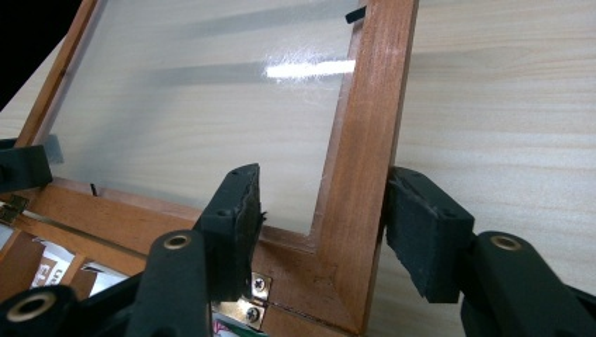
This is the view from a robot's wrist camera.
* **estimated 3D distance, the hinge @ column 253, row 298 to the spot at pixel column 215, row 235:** 2.5 cm
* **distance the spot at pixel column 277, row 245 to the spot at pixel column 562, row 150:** 13.3 cm
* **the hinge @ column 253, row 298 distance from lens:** 8.4 cm
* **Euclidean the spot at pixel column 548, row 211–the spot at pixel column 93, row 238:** 19.7 cm
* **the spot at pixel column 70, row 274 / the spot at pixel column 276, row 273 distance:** 9.7 cm
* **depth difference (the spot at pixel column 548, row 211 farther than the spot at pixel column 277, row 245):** 3.4 cm
